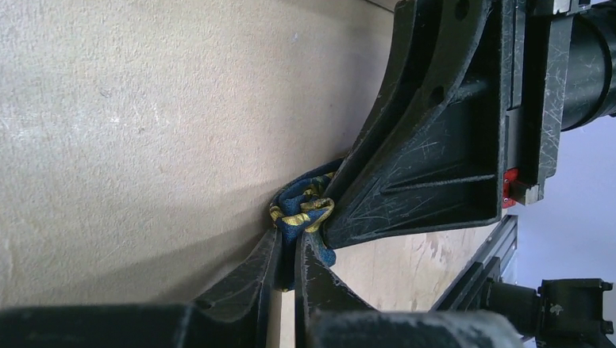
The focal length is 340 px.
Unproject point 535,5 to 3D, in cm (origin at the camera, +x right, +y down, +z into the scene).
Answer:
(8.4, -6.2, 12.6)

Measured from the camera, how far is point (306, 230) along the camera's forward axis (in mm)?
149

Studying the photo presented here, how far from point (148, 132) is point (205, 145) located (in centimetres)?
2.3

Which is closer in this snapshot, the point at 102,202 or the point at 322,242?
the point at 102,202

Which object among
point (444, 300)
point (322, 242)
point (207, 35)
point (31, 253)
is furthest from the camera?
point (444, 300)

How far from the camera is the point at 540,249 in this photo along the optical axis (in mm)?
684

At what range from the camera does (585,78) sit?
147 millimetres

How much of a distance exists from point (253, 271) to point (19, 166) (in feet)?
0.229

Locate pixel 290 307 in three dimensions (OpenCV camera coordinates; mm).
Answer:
(-4, 28, 71)

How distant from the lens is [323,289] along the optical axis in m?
0.082

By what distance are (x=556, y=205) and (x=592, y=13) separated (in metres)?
0.628

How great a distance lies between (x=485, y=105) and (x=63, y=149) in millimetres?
154

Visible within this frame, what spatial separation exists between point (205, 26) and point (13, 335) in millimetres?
128

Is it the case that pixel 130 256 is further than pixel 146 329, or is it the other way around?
pixel 130 256

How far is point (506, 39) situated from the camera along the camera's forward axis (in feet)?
0.421

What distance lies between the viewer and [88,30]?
0.104 metres

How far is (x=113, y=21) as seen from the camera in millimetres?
109

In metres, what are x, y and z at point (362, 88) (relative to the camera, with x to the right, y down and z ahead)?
(0.036, -0.057, 0.228)

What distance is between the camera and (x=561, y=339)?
37.8 cm

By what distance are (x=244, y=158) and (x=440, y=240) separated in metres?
0.279

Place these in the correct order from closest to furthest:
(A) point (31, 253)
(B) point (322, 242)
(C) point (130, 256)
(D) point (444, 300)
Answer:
(A) point (31, 253) < (C) point (130, 256) < (B) point (322, 242) < (D) point (444, 300)

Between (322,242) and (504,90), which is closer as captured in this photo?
(504,90)

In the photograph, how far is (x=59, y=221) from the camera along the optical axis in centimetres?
9.9
